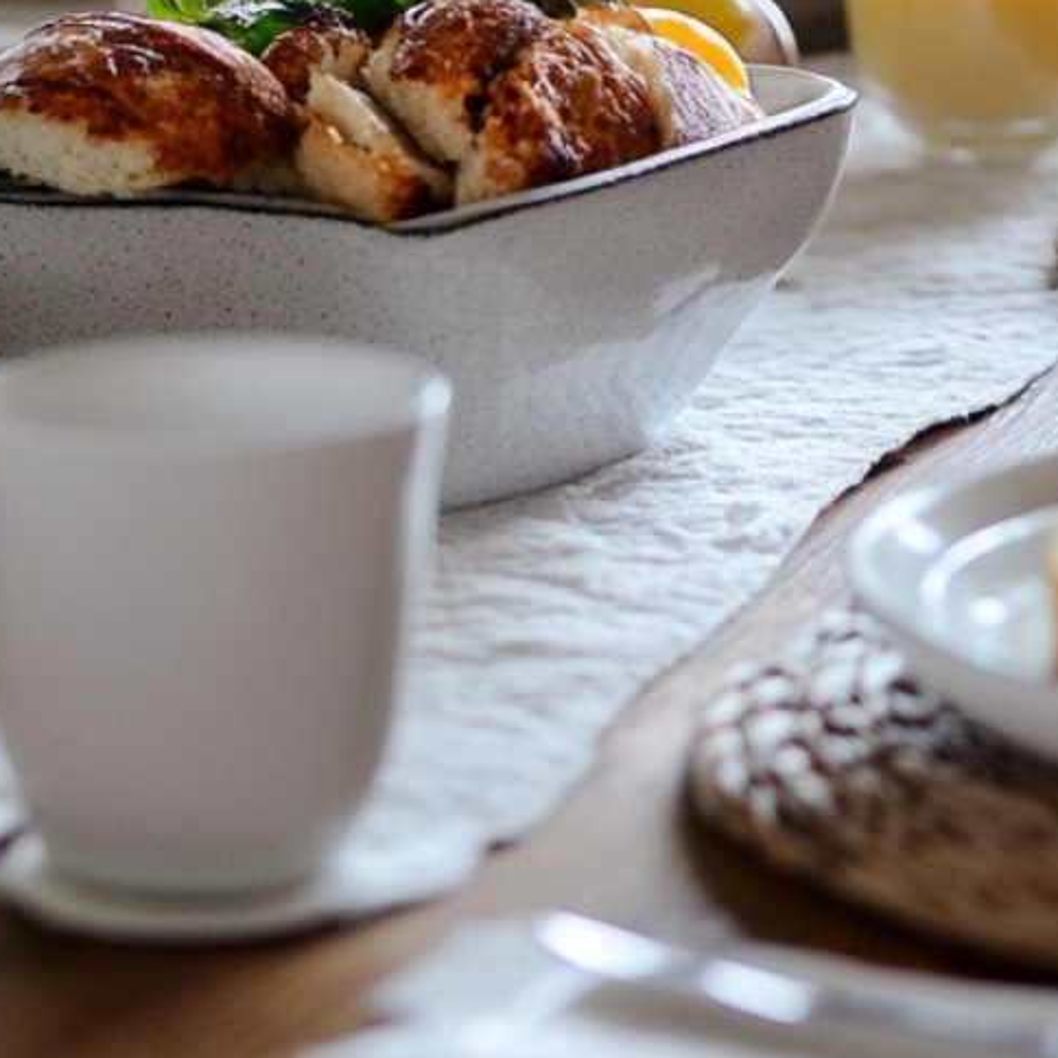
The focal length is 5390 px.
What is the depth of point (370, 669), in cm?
97.2
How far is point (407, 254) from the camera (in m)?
1.126
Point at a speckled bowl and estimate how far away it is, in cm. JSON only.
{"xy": [431, 287], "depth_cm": 112.9}
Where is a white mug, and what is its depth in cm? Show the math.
Location: (195, 591)
Endpoints: (173, 890), (221, 339)
Apparent size = √((221 - 173)² + (890 - 339)²) = 553 px
Real size ≈ 9.9 cm
Distance = focal length × real size / apparent size = 5390 × 9.9 / 553 = 96.5 cm
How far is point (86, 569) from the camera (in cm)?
95.8
